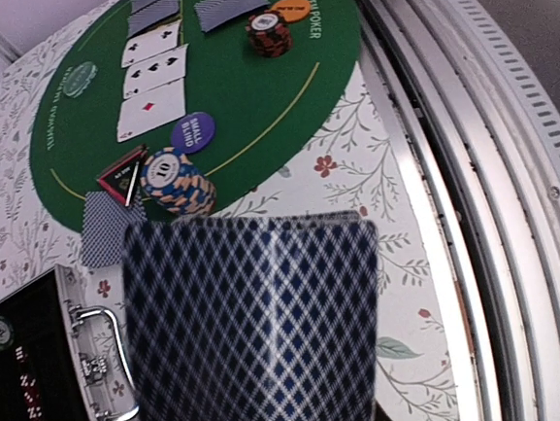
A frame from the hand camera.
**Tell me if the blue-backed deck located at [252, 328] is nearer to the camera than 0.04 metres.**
no

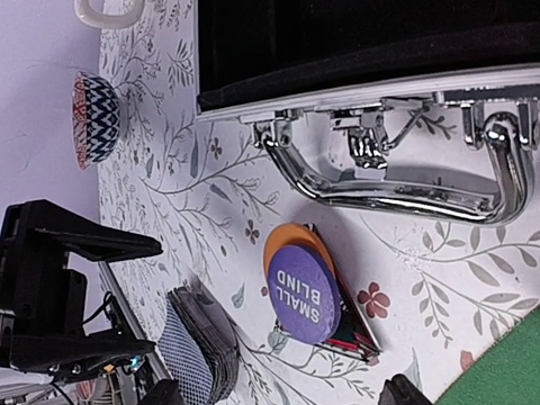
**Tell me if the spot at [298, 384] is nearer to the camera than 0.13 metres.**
no

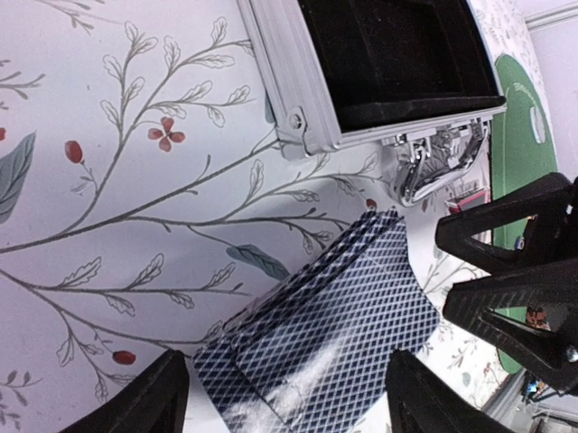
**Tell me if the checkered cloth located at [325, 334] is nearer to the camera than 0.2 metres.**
yes

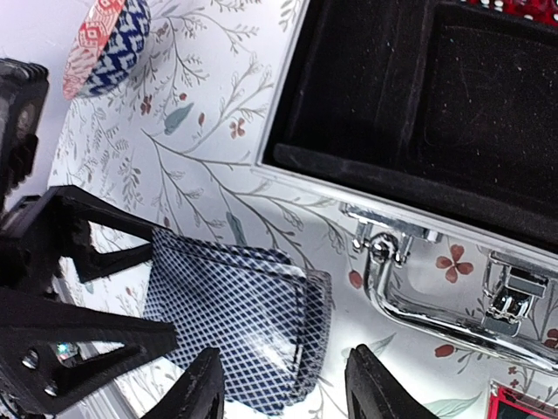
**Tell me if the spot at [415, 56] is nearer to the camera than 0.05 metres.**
no

